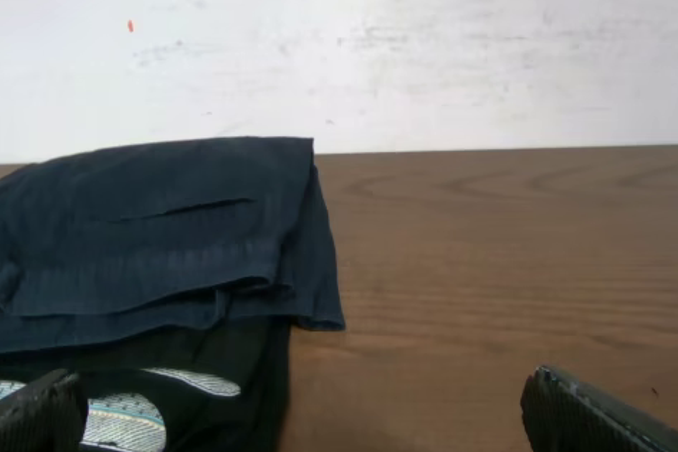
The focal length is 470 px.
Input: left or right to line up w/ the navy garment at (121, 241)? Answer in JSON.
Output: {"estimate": "left"}
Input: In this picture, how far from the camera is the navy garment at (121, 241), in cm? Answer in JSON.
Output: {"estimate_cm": 31.3}
